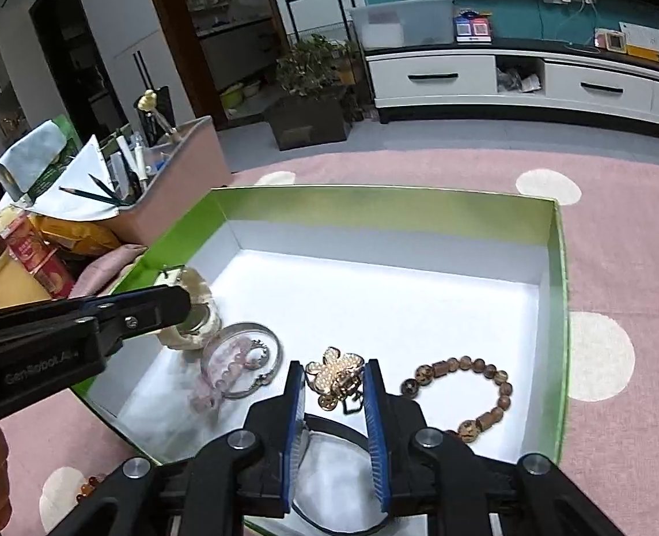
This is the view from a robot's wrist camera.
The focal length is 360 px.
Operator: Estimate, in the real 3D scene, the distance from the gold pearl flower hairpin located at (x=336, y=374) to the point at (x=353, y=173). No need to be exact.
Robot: 32 cm
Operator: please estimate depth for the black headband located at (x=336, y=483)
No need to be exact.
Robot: 16 cm
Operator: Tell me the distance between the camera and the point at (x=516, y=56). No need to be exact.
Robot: 129 cm
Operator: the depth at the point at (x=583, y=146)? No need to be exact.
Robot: 118 cm
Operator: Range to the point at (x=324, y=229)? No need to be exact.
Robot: 28 cm
